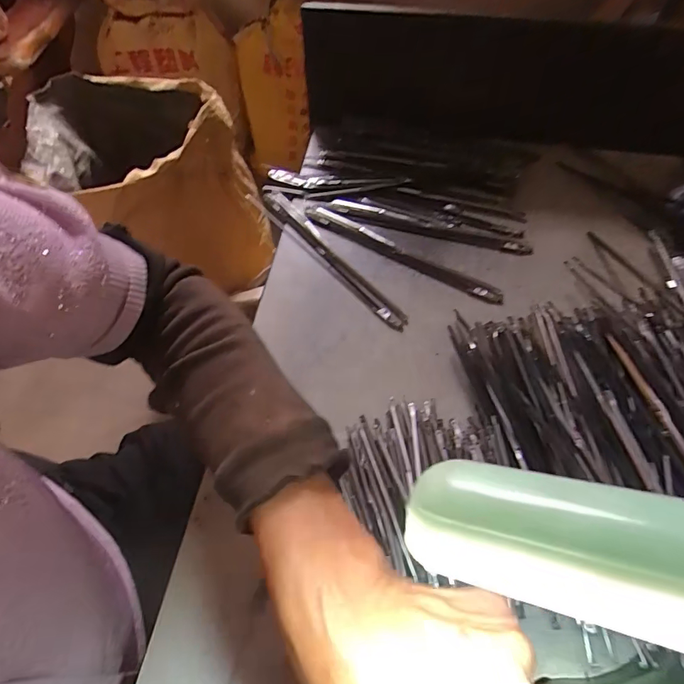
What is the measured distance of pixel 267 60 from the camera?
46.26 inches

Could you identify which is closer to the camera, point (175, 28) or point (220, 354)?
point (220, 354)

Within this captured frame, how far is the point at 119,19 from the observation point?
109.7 cm

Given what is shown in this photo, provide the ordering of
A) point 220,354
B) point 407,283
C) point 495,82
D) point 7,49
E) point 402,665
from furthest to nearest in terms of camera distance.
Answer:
point 7,49
point 495,82
point 407,283
point 220,354
point 402,665

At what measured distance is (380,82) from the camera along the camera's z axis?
1.448 feet

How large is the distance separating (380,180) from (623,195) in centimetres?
22.0

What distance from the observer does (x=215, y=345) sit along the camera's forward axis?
0.237 m

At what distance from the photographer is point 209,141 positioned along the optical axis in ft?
2.000

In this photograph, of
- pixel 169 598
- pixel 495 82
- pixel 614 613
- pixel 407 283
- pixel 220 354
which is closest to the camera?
pixel 614 613

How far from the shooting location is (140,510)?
15.42 inches

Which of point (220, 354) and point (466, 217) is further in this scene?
point (466, 217)

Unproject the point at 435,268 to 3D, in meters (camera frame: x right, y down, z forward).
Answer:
(0.081, -0.063, 0.383)

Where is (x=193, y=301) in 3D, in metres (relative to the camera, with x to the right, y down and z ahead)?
(-0.082, -0.023, 0.248)

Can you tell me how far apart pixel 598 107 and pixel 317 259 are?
308 mm

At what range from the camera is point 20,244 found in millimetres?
187

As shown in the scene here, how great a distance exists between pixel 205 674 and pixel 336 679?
5.32 inches

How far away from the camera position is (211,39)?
3.862ft

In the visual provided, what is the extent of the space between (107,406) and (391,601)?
1105 millimetres

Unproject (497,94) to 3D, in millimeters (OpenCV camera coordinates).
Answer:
(148, -235, 423)

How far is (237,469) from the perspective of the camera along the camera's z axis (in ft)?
0.666

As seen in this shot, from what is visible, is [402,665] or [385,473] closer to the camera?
[402,665]

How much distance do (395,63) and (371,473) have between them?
377mm

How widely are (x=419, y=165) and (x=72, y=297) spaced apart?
338 mm
